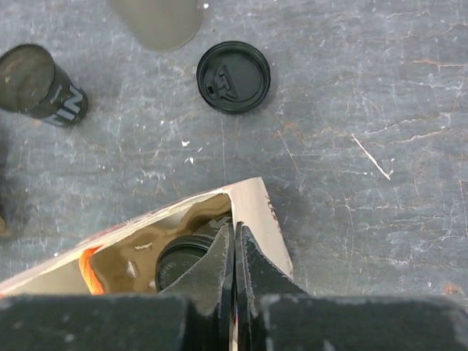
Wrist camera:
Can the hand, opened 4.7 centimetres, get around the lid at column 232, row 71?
No

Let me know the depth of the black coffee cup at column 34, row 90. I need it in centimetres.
40.5 centimetres

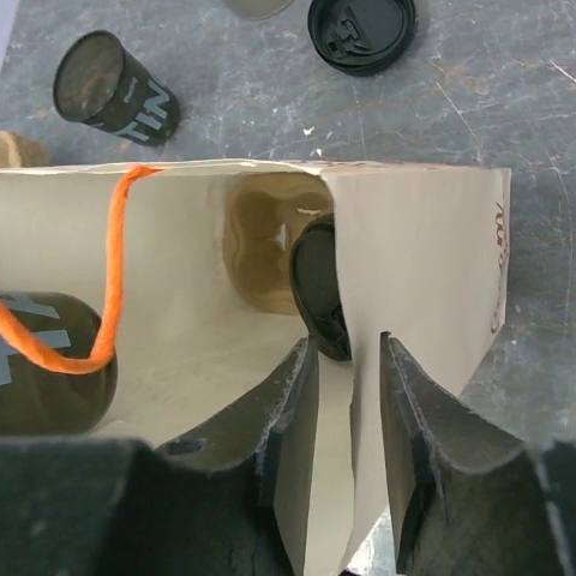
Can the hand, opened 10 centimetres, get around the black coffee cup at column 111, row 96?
Yes

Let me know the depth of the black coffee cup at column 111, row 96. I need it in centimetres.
45.2 centimetres

